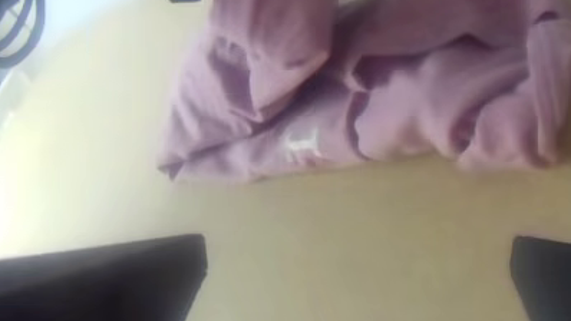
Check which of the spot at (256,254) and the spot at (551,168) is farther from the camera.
The spot at (256,254)
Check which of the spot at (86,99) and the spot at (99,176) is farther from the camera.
The spot at (86,99)
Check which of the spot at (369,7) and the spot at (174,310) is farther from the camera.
The spot at (369,7)
